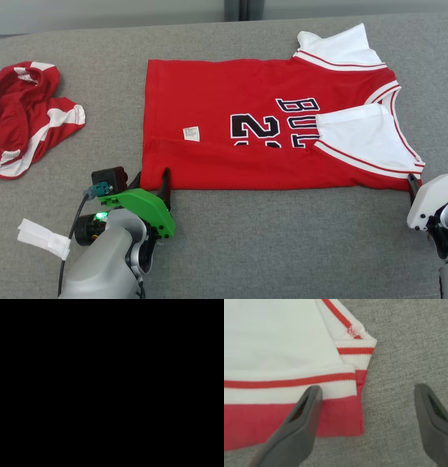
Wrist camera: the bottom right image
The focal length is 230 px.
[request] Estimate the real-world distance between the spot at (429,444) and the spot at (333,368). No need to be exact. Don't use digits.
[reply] Six centimetres
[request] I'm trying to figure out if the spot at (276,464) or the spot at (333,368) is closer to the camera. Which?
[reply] The spot at (276,464)
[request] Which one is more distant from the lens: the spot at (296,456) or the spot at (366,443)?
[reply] The spot at (366,443)
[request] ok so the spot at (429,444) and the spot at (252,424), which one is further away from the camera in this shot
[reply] The spot at (252,424)
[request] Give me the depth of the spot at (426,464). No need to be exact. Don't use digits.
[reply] Eleven centimetres
